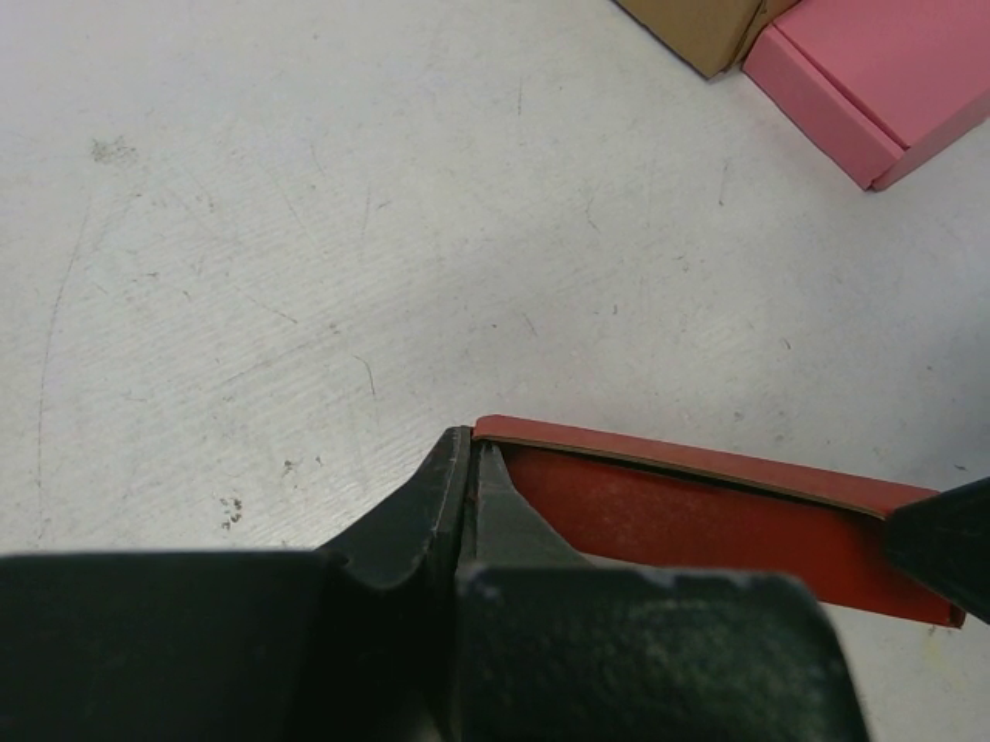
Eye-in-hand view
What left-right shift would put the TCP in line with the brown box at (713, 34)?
Right: 99 millimetres.

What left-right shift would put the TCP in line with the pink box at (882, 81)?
Right: 166 millimetres.

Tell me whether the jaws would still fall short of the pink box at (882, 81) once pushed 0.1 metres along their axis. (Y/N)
Y.

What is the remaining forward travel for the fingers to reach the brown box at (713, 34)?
203 millimetres.

